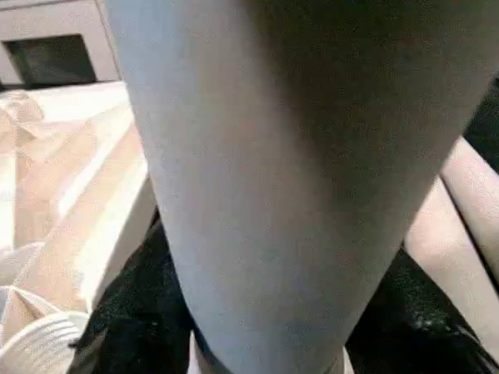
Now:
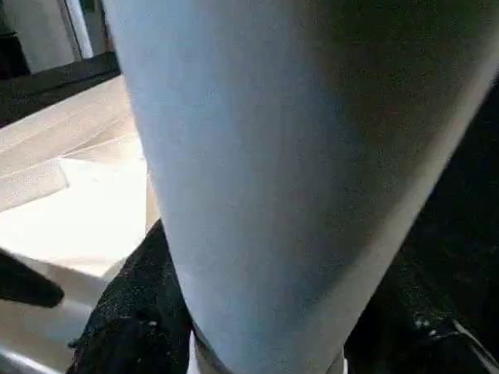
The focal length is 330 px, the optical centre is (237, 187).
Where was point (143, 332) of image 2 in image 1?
on the gripper
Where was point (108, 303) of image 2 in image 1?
on the gripper
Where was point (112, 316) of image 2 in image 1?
on the gripper
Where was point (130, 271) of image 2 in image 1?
on the gripper
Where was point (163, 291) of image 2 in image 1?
on the gripper
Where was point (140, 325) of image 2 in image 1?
on the gripper
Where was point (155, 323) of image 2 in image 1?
on the gripper
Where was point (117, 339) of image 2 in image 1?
on the gripper
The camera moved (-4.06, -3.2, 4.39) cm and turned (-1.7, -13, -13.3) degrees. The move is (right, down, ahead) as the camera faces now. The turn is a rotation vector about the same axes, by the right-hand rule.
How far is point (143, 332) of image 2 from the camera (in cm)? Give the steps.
In image 1: it moves with the camera, so can't triangulate
Depth by eye ≈ 6.3 cm
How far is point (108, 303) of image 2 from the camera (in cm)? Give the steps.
In image 1: it moves with the camera, so can't triangulate
Depth by eye ≈ 6.7 cm
